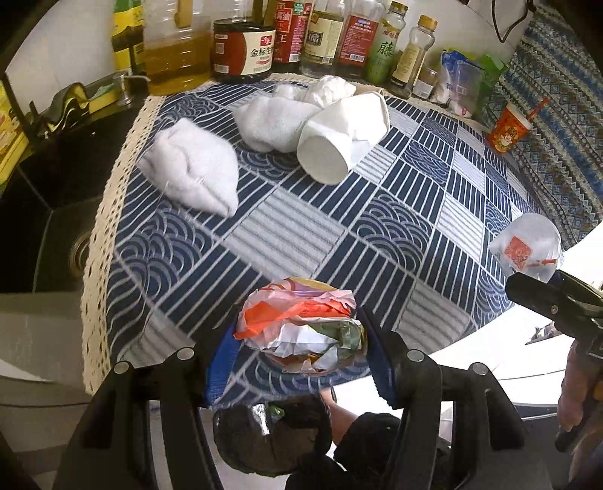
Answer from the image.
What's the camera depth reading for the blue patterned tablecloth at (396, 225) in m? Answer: About 0.211 meters.
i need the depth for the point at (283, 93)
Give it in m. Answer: About 0.213 meters.
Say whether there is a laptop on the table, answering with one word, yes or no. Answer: No
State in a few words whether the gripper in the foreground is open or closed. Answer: Partly open, gripping crumpled wrappers
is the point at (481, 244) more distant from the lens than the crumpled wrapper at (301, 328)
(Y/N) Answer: Y.
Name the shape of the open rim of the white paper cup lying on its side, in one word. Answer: Round
